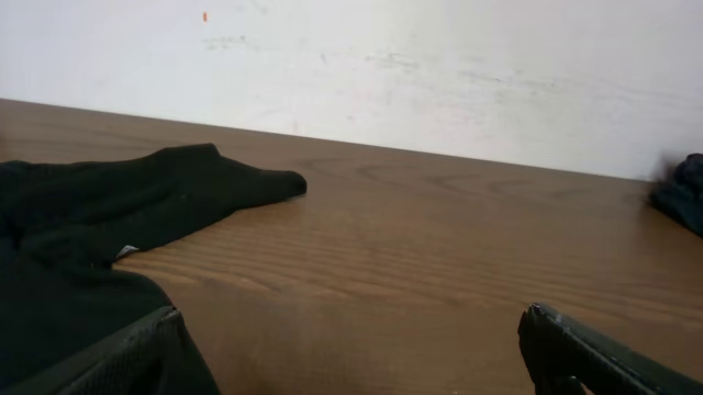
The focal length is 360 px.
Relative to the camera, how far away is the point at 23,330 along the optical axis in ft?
0.759

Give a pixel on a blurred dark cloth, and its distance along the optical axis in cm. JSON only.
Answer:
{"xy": [684, 192], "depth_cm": 53.8}

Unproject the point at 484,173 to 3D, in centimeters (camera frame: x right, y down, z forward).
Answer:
(21.7, -4.0, 59.1)

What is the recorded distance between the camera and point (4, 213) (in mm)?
302

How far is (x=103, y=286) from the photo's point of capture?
270mm

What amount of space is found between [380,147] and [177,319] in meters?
0.550

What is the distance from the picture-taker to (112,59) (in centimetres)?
54.5

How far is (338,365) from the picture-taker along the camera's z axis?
267 mm

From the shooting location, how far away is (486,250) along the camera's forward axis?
415 millimetres

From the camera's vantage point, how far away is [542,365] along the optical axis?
87 mm

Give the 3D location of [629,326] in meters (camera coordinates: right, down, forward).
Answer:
(0.269, 0.125, 0.344)

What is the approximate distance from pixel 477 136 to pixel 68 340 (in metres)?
0.588

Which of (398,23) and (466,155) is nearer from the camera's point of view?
(398,23)

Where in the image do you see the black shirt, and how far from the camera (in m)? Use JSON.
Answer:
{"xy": [89, 209], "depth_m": 0.337}

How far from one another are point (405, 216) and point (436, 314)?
0.501ft

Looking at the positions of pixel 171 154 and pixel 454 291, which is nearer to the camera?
pixel 454 291

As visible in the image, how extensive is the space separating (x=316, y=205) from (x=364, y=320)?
0.576 ft

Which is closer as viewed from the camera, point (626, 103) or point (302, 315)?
point (302, 315)

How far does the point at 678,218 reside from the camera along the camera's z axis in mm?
552
